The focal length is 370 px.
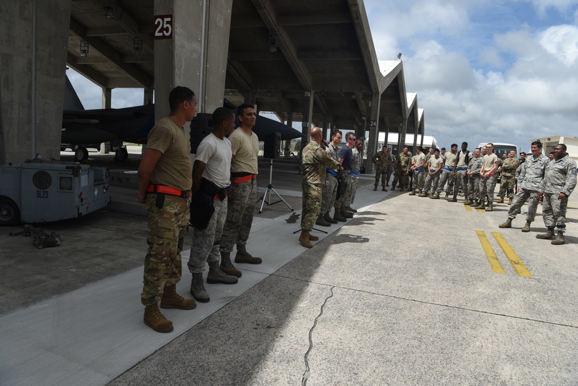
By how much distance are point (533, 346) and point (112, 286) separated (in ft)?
13.2

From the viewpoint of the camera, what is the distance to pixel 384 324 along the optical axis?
11.0 ft

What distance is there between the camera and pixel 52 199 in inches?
234

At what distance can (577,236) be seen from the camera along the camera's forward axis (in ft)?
25.8

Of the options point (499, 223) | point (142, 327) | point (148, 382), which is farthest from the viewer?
point (499, 223)

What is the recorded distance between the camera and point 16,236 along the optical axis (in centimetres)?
556

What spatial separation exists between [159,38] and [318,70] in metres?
17.1

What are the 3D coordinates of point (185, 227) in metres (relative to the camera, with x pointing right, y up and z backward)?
(-0.91, -0.30, -3.20)

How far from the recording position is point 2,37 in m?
7.73

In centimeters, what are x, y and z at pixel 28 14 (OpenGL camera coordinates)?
(-585, 400, -820)

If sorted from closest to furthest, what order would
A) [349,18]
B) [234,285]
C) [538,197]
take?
[234,285] < [538,197] < [349,18]

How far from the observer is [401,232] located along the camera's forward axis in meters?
7.40

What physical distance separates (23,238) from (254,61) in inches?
755

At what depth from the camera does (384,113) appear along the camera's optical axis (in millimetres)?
37188

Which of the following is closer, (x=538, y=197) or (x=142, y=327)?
(x=142, y=327)

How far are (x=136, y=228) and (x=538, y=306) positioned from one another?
19.7 ft

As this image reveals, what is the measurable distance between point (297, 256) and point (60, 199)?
13.1 feet

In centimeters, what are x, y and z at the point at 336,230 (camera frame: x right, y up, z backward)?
(94, -75, -732)

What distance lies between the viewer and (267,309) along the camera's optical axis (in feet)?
11.5

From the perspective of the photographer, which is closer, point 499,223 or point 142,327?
point 142,327

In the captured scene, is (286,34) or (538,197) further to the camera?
(286,34)

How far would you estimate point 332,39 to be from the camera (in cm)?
1884

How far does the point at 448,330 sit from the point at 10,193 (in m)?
6.73
